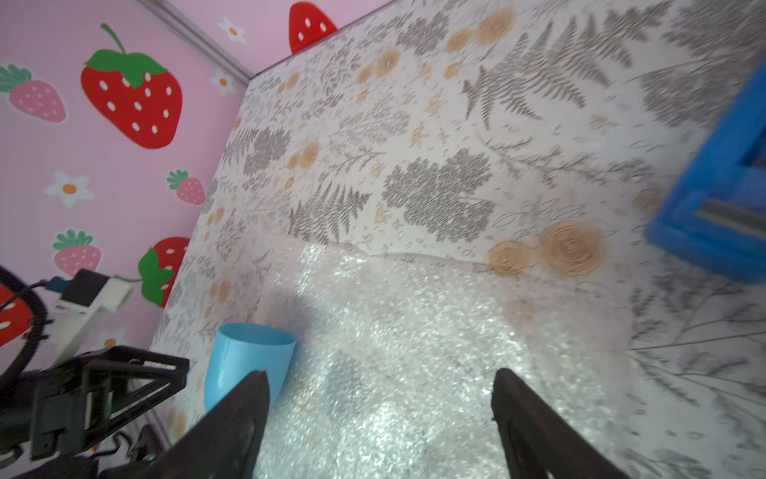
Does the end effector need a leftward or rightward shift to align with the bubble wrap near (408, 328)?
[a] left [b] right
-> b
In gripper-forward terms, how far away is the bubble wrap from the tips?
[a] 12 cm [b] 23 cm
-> a
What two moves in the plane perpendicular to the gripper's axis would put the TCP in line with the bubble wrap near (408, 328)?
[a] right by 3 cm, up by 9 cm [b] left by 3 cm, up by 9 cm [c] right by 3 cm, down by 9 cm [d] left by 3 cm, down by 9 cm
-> c
